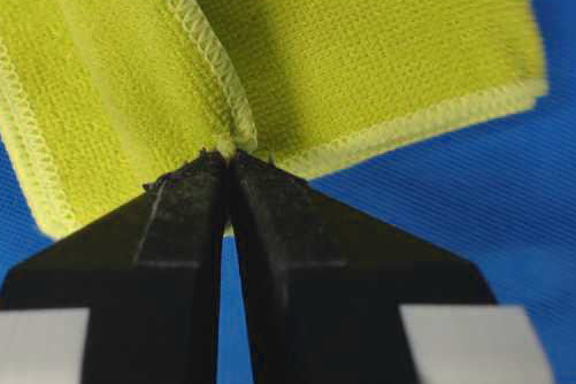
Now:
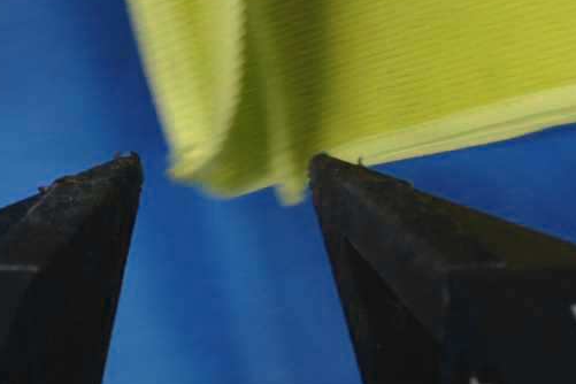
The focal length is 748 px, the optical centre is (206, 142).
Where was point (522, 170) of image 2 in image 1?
[368, 183]
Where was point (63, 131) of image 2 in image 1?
out of view
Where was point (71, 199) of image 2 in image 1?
on the gripper
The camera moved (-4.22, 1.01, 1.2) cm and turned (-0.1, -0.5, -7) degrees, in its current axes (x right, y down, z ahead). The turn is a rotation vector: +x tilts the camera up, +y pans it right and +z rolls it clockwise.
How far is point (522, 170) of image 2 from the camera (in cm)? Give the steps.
Same point in image 1: (368, 183)
Lens distortion: small
Without the rotation = (368, 183) rotated by (0.1, 0.5, 7) degrees = (369, 202)
Disparity in x = 369 - 522 = -153 px
Pixels from centre = 369 - 206 = 163 px
Depth = (focal length * move right - pixels from centre * move ahead) / disparity = (748 * (-4.22) - 163 * 1.2) / (-153) = (-3156.56 - 195.6) / (-153) = -3352.16 / (-153) = 21.9 cm
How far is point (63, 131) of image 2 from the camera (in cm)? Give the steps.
Same point in image 1: out of view, so can't triangulate
Estimated depth: about 21.8 cm
